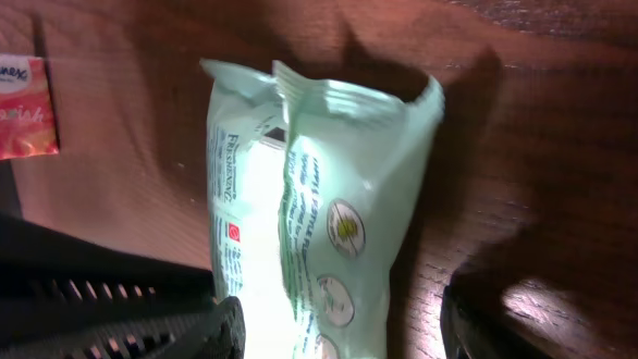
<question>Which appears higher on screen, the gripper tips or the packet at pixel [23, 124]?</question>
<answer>The packet at pixel [23, 124] is higher in the picture.</answer>
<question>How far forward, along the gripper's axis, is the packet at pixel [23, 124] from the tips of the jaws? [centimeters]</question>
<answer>About 19 cm along the axis.</answer>
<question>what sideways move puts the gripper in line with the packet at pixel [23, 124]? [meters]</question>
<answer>About 0.23 m left.</answer>
